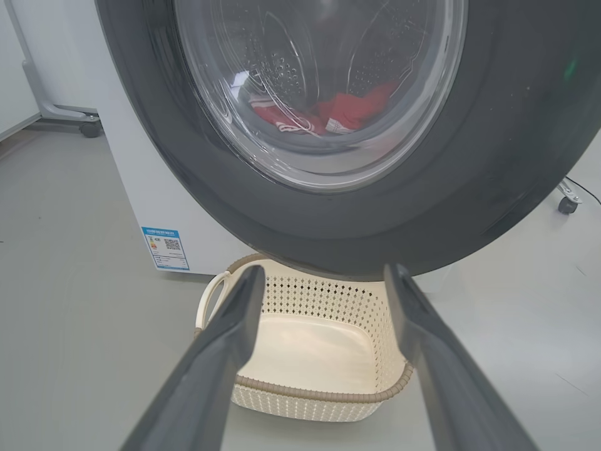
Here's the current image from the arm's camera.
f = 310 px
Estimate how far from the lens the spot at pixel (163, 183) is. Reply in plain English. The spot at pixel (163, 183) lies at roughly 16.6 inches from the camera.
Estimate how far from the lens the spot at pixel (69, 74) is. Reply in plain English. The spot at pixel (69, 74) lies at roughly 32.4 inches from the camera.
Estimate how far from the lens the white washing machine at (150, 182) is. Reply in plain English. The white washing machine at (150, 182) lies at roughly 16.6 inches from the camera.
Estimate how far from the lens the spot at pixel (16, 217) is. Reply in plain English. The spot at pixel (16, 217) lies at roughly 24.7 inches from the camera.
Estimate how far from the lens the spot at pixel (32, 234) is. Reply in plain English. The spot at pixel (32, 234) lies at roughly 23.7 inches from the camera.
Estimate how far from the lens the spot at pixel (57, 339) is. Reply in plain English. The spot at pixel (57, 339) lies at roughly 18.4 inches from the camera.
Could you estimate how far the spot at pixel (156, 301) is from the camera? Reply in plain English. Measured from the camera, the spot at pixel (156, 301) is 21.4 inches away.
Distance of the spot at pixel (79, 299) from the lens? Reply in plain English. The camera sees the spot at pixel (79, 299) at a depth of 20.6 inches.
